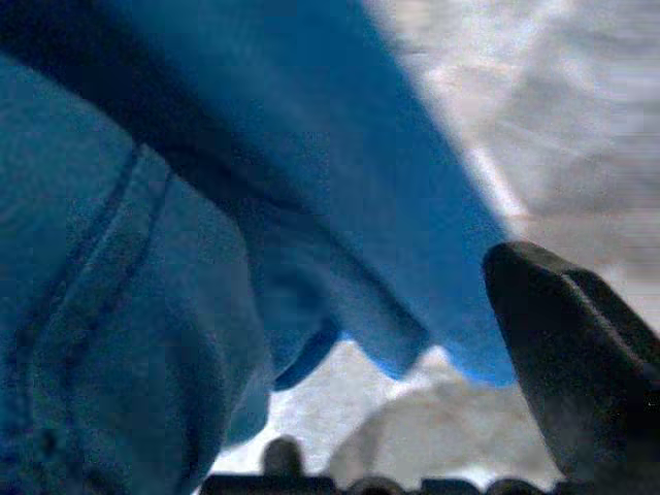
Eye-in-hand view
Input: camera to the spot at (487, 21) distance pls
Use centimetres.
Output: 82.9
Input: camera to the spot at (564, 31) distance pls
Use centimetres.
Output: 79.7
Input: camera to the spot at (310, 456) distance pls
Use centimetres.
Output: 65.9
Input: camera to the spot at (460, 23) distance pls
Use centimetres.
Output: 84.3
Input: camera to the spot at (566, 457) distance pls
Use centimetres.
Output: 7.0
Input: camera to the spot at (192, 333) distance pls
Use centimetres.
Output: 7.5
Input: From the camera's point of view, is the spot at (463, 418) more than 31cm away?
Output: yes
Input: Measure how far the spot at (460, 23) and the spot at (564, 31) are from each other. Use centimetres.
Output: 19.6
